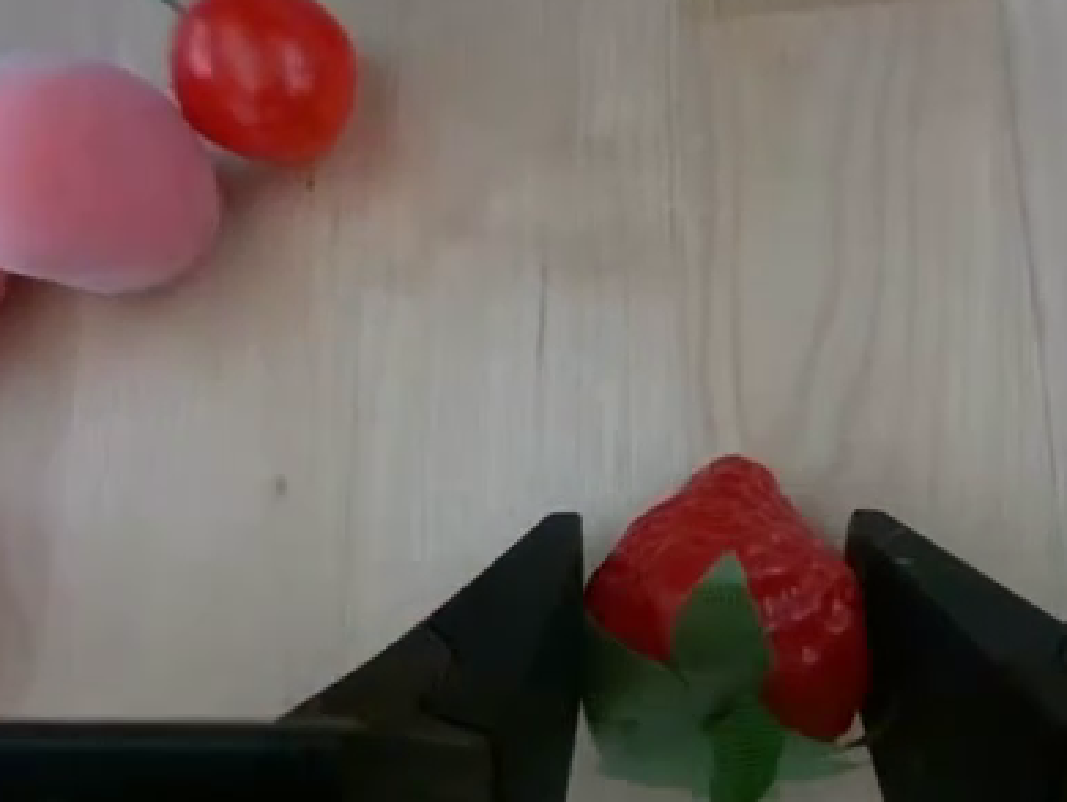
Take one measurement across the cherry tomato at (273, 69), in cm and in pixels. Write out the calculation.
True size ≈ 2.4 cm
Opposite edges: (174, 65), (358, 74)
Apparent size = sqrt((358 - 174)^2 + (74 - 65)^2) = 184 px
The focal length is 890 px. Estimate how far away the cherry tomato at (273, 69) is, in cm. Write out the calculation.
Distance = focal length * true size / apparent size = 890 * 2.4 / 184 = 11.6 cm
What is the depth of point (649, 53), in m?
0.133
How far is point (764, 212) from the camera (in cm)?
12.5
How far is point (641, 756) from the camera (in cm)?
9.1
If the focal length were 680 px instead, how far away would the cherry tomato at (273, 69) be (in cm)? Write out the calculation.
Distance = focal length * true size / apparent size = 680 * 2.4 / 184 = 8.9 cm
